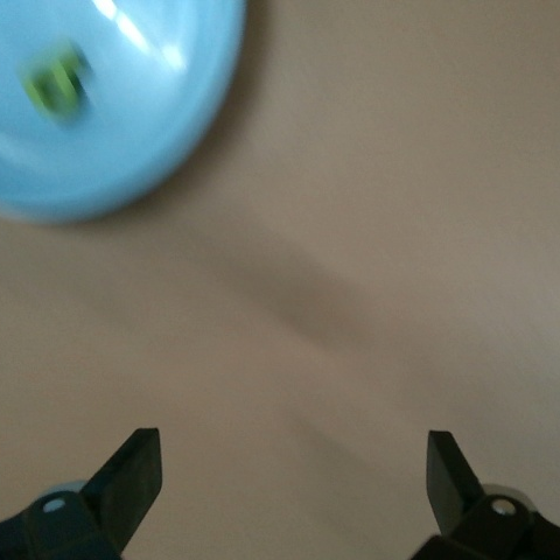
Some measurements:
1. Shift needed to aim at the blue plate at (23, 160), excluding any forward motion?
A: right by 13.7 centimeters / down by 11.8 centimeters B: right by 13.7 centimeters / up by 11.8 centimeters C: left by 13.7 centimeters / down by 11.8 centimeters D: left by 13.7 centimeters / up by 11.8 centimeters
D: left by 13.7 centimeters / up by 11.8 centimeters
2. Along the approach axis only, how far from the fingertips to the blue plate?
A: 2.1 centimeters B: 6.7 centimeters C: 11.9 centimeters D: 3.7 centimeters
B: 6.7 centimeters
